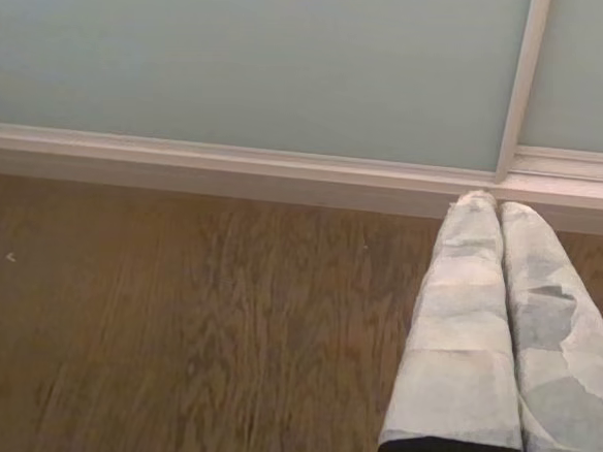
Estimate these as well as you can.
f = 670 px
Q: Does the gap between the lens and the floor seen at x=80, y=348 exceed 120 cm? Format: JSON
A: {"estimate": false}
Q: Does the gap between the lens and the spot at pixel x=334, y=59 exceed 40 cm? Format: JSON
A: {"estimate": true}
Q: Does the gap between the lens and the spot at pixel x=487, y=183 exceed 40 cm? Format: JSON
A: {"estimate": true}
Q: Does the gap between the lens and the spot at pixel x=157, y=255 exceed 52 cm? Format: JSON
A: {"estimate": true}
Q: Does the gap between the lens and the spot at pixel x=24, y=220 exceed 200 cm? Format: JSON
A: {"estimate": false}
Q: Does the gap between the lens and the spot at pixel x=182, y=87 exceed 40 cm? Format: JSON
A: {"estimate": true}
